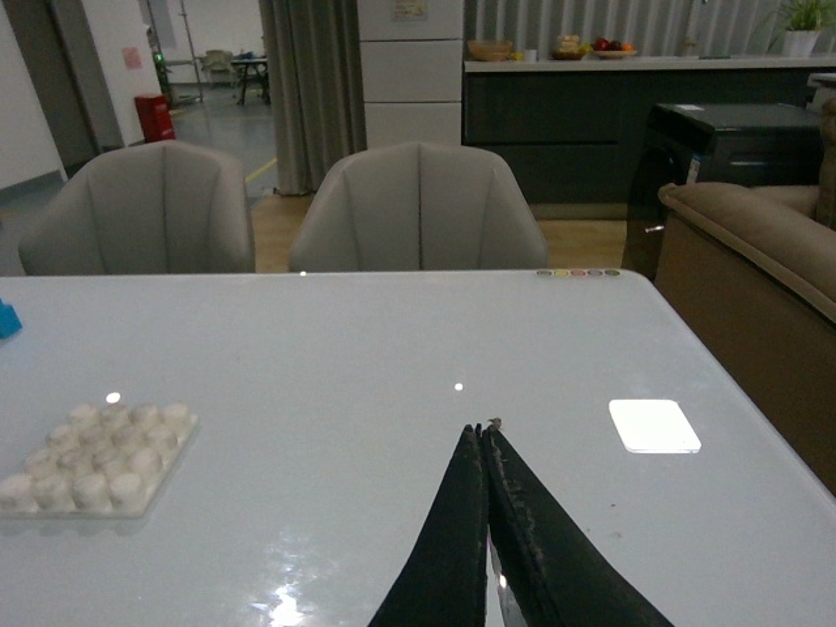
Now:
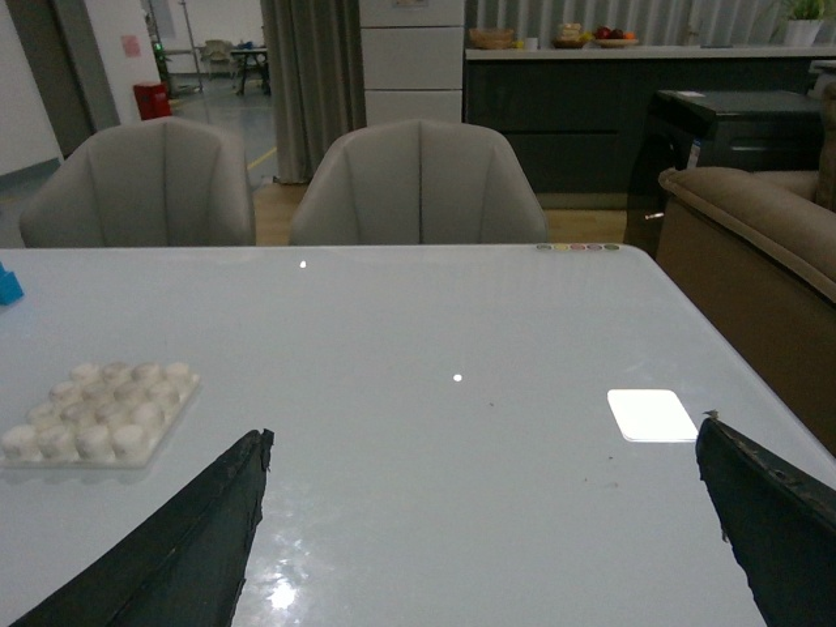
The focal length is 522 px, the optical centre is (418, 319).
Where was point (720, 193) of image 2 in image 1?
[720, 210]
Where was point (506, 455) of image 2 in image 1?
hidden
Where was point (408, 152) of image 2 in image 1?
[407, 175]
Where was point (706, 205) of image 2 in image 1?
[706, 222]
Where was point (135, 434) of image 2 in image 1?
[132, 483]
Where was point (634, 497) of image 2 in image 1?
[635, 548]
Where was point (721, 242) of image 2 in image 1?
[722, 259]
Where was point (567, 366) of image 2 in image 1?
[568, 403]
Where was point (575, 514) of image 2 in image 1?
hidden
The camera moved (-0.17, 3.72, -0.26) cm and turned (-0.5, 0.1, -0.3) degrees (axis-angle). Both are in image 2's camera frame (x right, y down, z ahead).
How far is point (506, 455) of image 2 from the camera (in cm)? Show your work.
In image 1: hidden, so can't triangulate
Estimated depth: about 46.3 cm
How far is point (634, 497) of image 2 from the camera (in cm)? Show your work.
In image 1: (635, 548)
Lens distortion: small
With the camera's turn undone = (635, 548) rotated by (0.5, -0.1, 0.3) degrees = (632, 544)
Shift in y = 544 - 497 = 47 px
Pixels from centre = 544 - 319 = 225 px
Depth = (focal length * move down - pixels from centre * move ahead) / shift = (522 * 3.72 - 225 * (-0.26)) / 47 = (1941.84 - (-58.5)) / 47 = 2000.34 / 47 = 42.6 cm
